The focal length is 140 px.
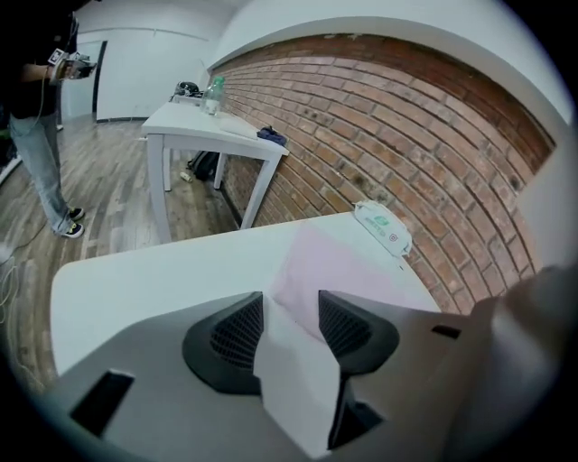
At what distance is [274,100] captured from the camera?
0.652 m

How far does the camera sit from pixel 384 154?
1.165ft

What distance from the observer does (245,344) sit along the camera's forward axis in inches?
2.77

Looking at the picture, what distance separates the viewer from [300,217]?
64.6 cm

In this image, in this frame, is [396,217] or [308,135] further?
[308,135]

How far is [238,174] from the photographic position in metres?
1.031

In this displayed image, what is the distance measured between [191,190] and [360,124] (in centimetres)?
144.0

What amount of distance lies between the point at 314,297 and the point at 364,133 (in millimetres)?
524

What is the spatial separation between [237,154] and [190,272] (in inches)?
21.33

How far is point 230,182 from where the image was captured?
1169 mm

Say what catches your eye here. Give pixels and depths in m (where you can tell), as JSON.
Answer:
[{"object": "bottle", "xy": [214, 95]}, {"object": "shirt", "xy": [325, 263], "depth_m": 0.172}, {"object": "person", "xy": [36, 109]}, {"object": "brick wall", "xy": [388, 127], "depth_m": 0.322}]

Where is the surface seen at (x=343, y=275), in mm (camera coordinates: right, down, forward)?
(74, 66, 171)

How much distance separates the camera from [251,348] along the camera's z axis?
0.076m

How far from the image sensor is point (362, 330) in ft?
0.161

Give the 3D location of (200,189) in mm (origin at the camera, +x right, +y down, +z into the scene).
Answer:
(-907, -389, 1229)

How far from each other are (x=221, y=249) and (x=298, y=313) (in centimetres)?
9.1

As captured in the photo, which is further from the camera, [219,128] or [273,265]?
[219,128]

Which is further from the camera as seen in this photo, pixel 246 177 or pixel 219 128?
pixel 246 177
